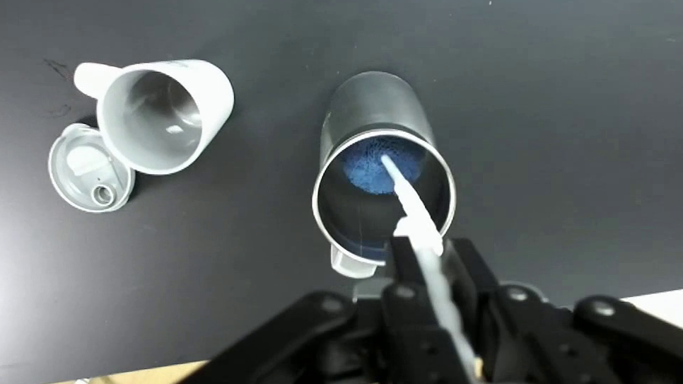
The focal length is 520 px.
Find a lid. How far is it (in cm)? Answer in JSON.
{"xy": [92, 177], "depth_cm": 53.8}
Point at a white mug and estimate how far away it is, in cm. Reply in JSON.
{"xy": [164, 100], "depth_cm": 50.0}
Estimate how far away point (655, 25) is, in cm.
47.5
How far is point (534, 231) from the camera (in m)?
0.559
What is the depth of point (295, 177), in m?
0.544
